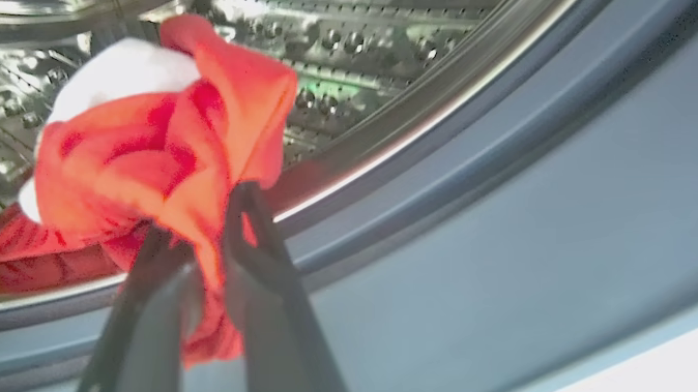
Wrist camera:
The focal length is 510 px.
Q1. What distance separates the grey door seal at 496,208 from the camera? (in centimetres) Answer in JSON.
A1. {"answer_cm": 18.4}

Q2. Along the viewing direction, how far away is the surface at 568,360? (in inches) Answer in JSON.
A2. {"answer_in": 6.4}

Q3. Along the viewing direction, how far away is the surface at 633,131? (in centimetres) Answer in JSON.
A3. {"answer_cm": 16.2}

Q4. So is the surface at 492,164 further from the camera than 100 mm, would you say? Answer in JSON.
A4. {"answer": true}

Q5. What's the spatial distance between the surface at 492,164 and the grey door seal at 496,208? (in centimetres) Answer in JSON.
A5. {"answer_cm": 1.6}

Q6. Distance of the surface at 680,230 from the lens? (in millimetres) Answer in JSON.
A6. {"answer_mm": 152}

